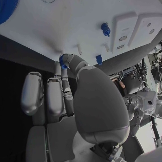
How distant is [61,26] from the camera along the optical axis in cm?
7.9

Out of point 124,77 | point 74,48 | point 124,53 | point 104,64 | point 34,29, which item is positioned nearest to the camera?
point 34,29

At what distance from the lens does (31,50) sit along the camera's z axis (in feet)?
0.33

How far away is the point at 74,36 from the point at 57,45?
0.116ft

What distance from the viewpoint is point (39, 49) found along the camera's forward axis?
4.01 inches

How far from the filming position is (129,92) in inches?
49.89

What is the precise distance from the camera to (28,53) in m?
0.10

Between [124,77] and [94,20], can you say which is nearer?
[94,20]

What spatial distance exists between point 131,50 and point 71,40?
0.28m

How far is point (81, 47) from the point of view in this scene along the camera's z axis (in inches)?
5.42

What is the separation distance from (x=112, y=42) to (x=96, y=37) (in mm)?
55

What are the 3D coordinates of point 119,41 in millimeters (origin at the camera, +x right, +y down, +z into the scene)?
(103, -82, 133)

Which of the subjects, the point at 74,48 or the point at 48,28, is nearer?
the point at 48,28

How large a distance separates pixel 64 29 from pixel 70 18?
19 mm

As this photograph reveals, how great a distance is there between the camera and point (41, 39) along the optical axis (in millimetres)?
85

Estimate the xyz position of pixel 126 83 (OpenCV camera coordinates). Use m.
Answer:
(1.172, 0.063, 1.385)

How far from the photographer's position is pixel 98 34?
0.11 m
